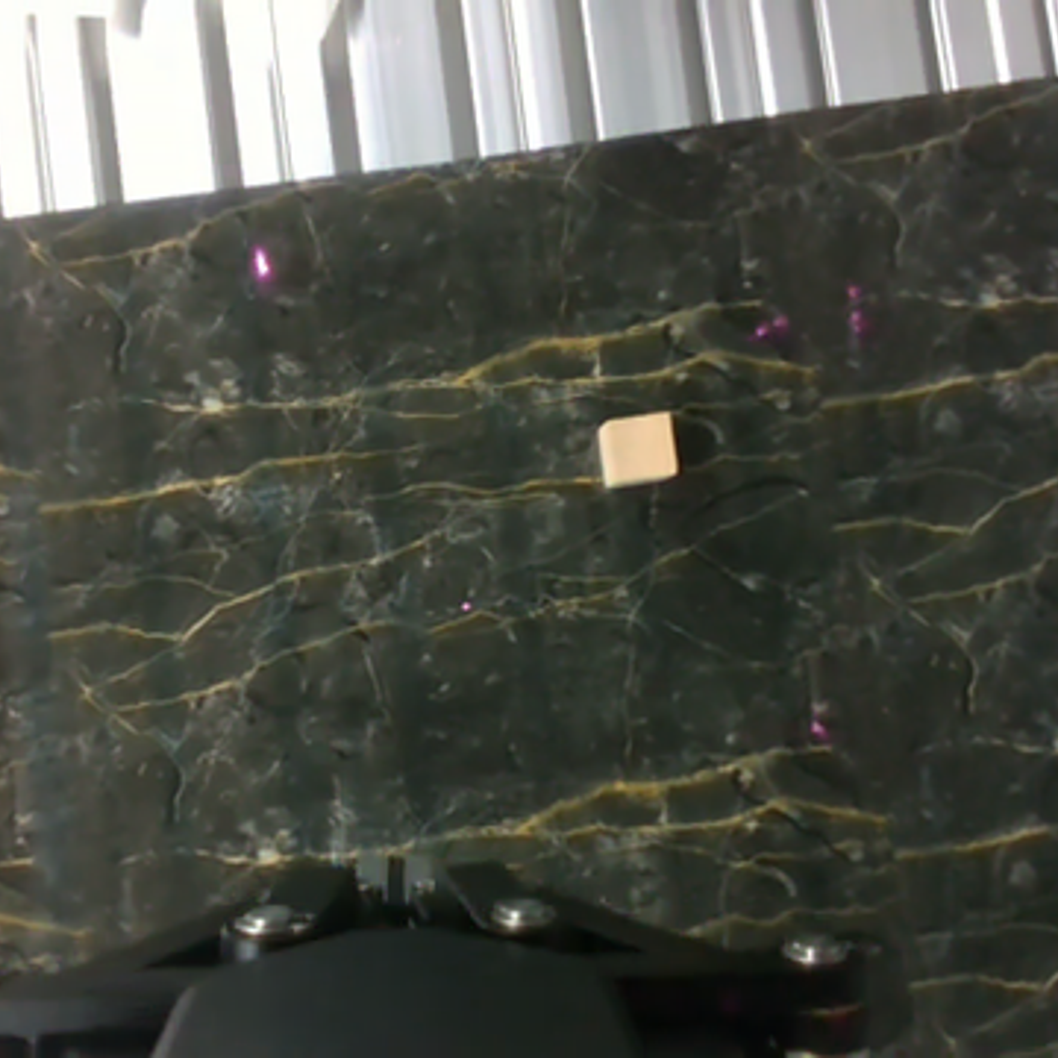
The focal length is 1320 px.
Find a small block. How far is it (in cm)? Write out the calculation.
Position in the image: (636, 439)
Edge pixels: (600, 455), (675, 445)
Apparent size = √((675 - 600)² + (455 - 445)²) = 76 px
Actual size ≈ 2.4 cm
Distance from the camera = focal length · actual size / apparent size = 1320 · 2.4 / 76 = 41.7 cm
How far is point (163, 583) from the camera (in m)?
0.428
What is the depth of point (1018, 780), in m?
0.425
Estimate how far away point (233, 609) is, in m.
0.428
